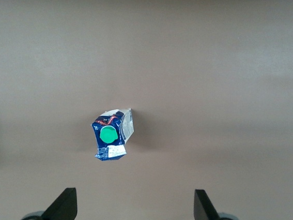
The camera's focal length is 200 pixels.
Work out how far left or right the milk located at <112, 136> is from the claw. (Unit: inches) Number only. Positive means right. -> -2.4
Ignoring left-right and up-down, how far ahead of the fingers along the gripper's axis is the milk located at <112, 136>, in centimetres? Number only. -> 22.1
